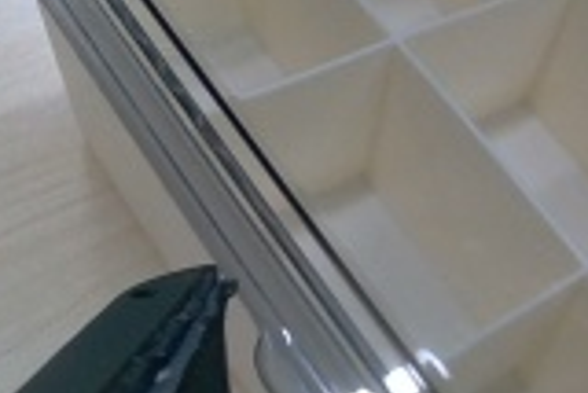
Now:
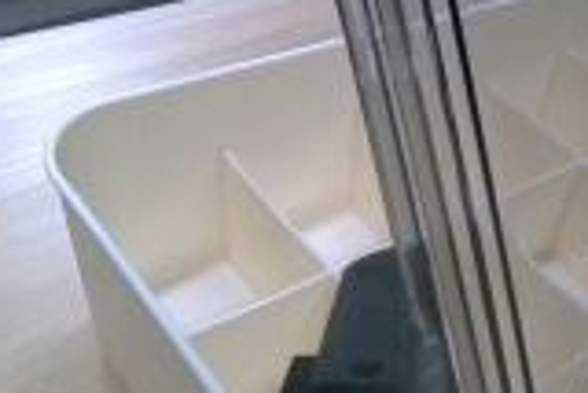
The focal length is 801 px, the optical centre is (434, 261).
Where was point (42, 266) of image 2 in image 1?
[6, 19]
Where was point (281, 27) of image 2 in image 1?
out of view
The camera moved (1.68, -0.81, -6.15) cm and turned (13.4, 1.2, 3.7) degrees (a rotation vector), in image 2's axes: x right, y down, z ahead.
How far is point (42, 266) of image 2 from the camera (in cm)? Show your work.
Match in image 1: (6, 19)
Lens distortion: small
Corrected for the turn = (6, 19) rotated by (-13.4, -1.2, -3.7) degrees = (-8, 239)
Disparity in x = -8 - 42 = -50 px
Pixels from centre = -8 - 434 = -442 px
Depth = (focal length * move right - pixels from centre * move ahead) / disparity = (801 * 1.68 - (-442) * (-6.15)) / (-50) = (1345.68 - 2718.3) / (-50) = -1372.62 / (-50) = 27.5 cm
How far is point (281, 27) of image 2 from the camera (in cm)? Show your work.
Match in image 1: out of view, so can't triangulate
Depth ~ 41.8 cm
